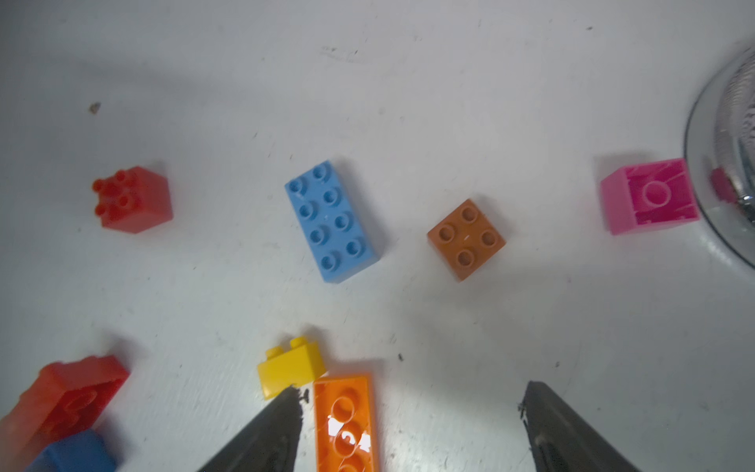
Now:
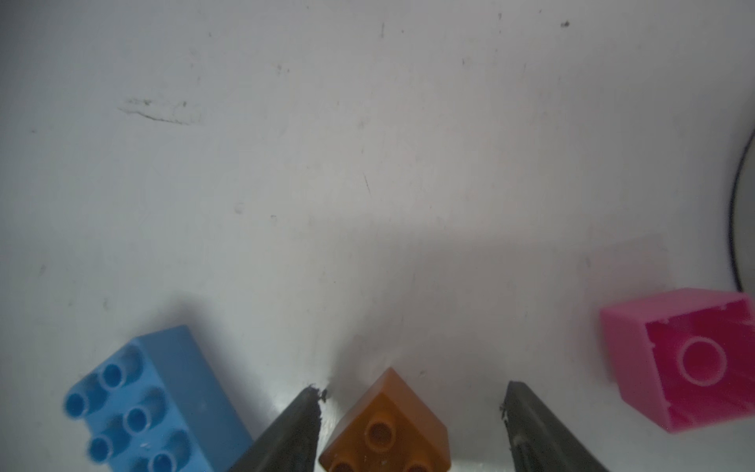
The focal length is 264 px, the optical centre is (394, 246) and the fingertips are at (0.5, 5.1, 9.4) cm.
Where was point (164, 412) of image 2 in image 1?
[340, 200]
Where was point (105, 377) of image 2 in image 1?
[314, 172]
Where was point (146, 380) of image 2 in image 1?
[332, 182]
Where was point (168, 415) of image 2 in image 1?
[342, 202]
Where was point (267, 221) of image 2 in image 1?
[398, 120]
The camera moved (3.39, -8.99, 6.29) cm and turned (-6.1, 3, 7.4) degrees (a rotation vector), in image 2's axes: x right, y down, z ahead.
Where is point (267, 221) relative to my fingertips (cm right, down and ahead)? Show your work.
Same point in image 1: (398, 120)
Lens distortion: small, but non-square pixels can throw off triangulation
Estimated depth ≈ 10.8 cm
Right of the camera = (x - centre x) · depth / focal length = (267 - 394) · 10.8 / 264 = -5.2 cm
Down from the camera = (y - centre y) · depth / focal length = (221 - 246) · 10.8 / 264 = -1.0 cm
Offset = (right, down, depth) - fingertips = (-5.2, -1.0, 10.8) - (0.5, 5.1, 9.4) = (-5.7, -6.1, 1.4) cm
Between the fingers? no
